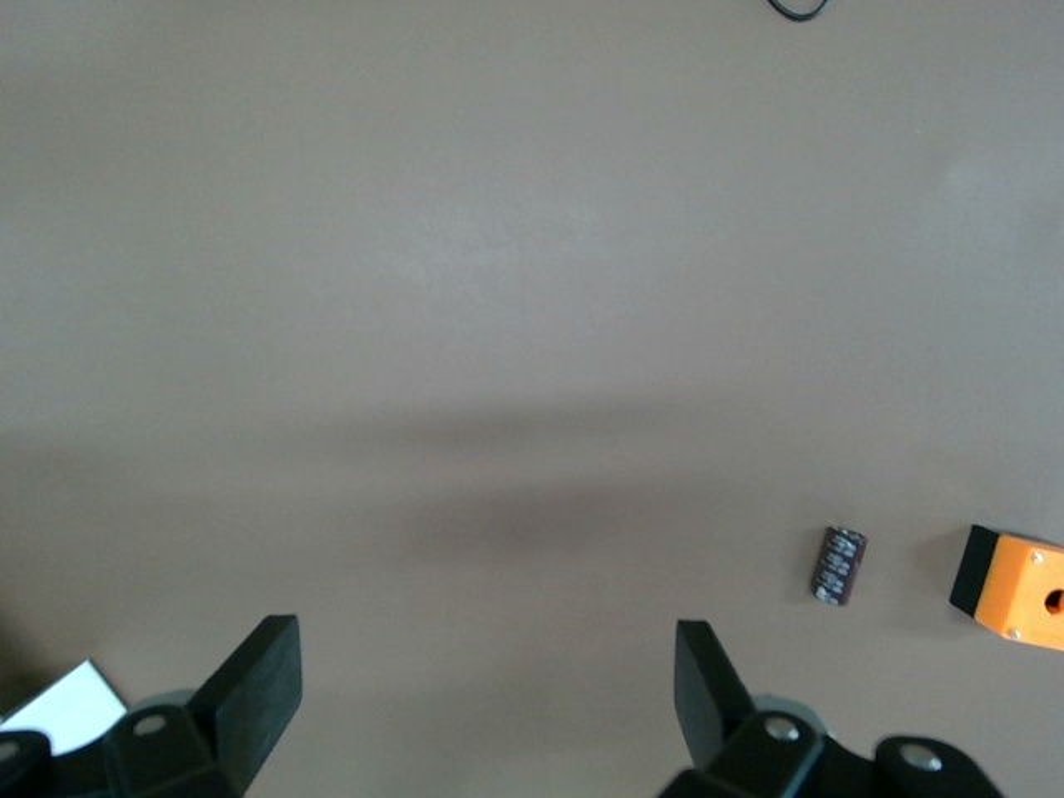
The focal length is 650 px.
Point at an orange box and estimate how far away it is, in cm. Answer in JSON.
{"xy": [1018, 586], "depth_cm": 51.0}
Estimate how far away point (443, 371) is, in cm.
52.9
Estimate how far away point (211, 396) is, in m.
0.524
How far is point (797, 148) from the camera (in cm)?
51.8
